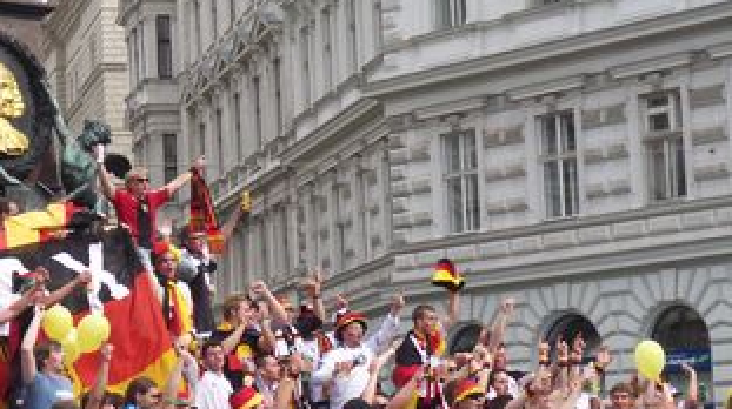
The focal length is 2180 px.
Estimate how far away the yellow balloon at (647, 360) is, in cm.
1715.6
